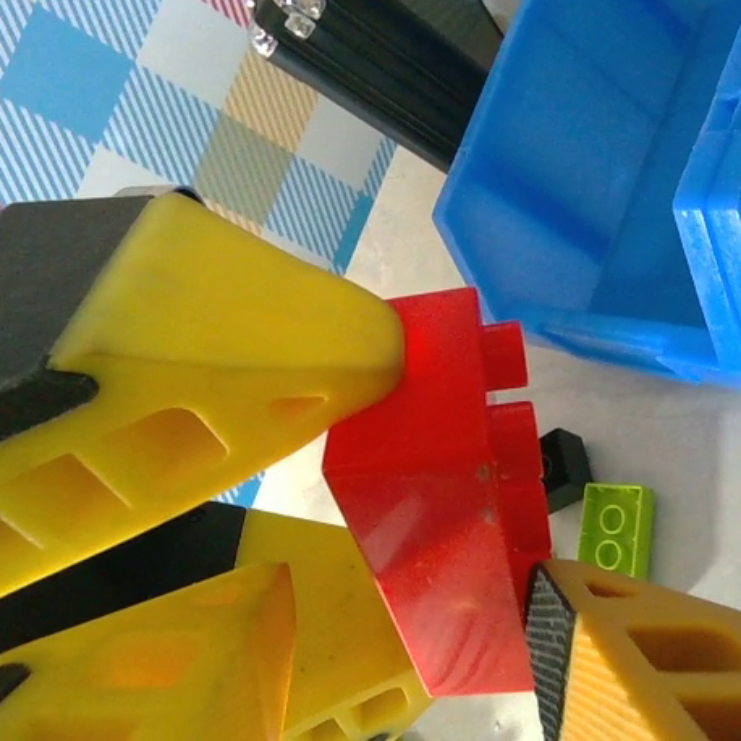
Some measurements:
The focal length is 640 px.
To bring the red lego at (432, 473) into the middle of the view after focusing on the lime green lego at (615, 542), should I tell the operator to pan right or left?
Left
If you're looking at the red lego at (432, 473) in the image and want to look at the lime green lego at (615, 542) next, which way do you shift your gaze, right or left?
Right
Of the lime green lego at (615, 542) and the red lego at (432, 473), is the lime green lego at (615, 542) the one that isn't nearer the camera?
Yes
If this were one lens of a stereo pair, which would show the smaller disparity between left and right images: the lime green lego at (615, 542) or the red lego at (432, 473)?
The lime green lego
